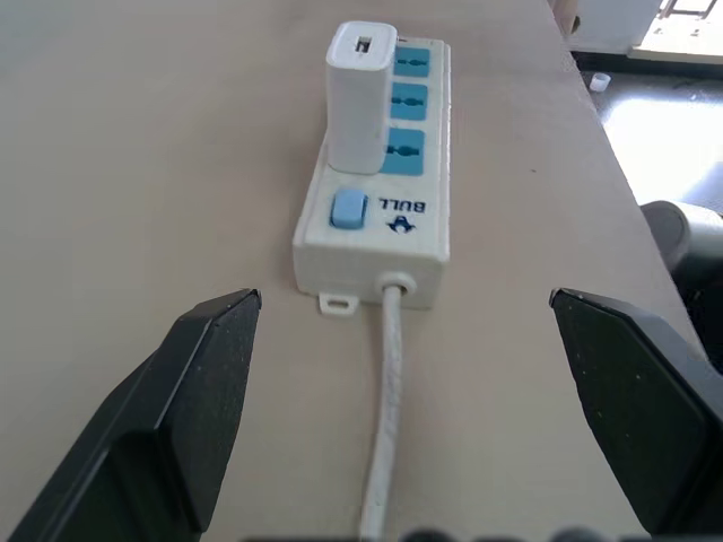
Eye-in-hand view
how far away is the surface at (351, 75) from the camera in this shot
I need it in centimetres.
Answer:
Around 14.6 centimetres.
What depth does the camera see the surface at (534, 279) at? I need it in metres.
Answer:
It's about 0.194 metres away.
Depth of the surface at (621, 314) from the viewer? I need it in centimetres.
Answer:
Estimated at 7.9 centimetres.
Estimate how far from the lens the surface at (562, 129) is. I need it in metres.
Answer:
Approximately 0.262 metres.
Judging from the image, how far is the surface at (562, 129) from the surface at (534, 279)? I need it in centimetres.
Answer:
Roughly 11.9 centimetres in a straight line.
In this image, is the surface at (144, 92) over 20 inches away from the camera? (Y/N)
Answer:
N.
